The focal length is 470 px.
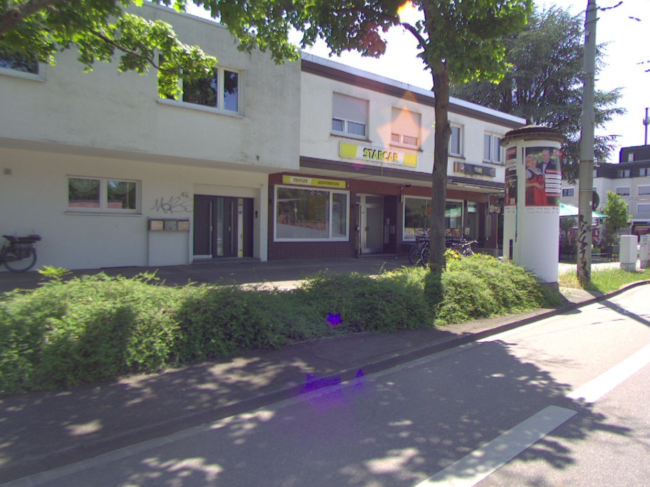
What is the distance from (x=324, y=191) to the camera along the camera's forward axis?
20.9 meters

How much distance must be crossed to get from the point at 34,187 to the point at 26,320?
9421 millimetres

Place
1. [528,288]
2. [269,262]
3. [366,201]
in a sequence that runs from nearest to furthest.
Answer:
[528,288] < [269,262] < [366,201]

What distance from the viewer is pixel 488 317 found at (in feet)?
27.6

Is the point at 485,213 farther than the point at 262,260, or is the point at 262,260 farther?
the point at 485,213

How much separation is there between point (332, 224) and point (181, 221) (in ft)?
20.2

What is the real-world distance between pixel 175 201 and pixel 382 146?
7635mm

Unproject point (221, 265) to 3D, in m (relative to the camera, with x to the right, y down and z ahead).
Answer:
(-3.28, 0.67, 15.24)

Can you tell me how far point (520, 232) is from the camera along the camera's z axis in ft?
39.5

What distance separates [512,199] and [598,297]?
3.10 metres

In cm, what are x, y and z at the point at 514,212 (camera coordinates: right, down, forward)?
(493, -76, 1217)

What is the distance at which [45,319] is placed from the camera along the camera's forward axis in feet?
16.0

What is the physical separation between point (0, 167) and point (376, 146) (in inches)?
452

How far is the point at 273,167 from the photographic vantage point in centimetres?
1509

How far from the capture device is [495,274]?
940 cm

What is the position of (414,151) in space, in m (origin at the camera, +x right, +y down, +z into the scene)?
(3.57, -3.54, 18.75)

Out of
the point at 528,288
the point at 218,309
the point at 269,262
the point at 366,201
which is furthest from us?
the point at 366,201

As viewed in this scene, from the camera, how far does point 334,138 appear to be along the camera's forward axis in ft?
53.4

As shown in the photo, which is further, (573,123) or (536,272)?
(573,123)

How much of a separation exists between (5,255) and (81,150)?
3082 millimetres

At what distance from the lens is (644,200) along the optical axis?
71560 mm

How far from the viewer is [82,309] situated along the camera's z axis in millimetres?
5259

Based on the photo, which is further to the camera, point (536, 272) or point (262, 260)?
point (262, 260)
